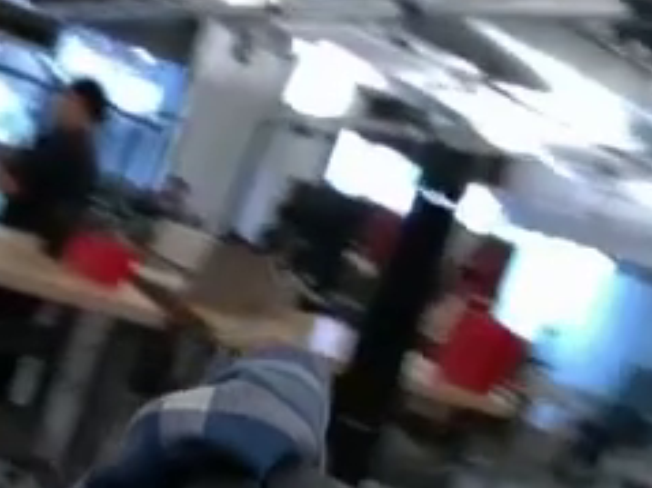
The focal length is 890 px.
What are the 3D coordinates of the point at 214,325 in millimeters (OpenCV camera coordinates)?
(-311, 223, 2406)

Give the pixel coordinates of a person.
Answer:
[53,162]

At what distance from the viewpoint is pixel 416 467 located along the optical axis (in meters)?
3.09

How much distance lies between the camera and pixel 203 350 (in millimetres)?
2487

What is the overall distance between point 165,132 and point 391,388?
3.43 metres

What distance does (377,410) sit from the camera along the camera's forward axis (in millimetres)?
1827

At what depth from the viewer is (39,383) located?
2751 millimetres

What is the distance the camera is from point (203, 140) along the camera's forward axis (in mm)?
5011

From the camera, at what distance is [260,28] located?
16.682ft

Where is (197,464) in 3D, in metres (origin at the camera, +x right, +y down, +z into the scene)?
(-0.015, 0.026, 0.101)

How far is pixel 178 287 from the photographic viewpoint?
103.49 inches

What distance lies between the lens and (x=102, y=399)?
2.61m
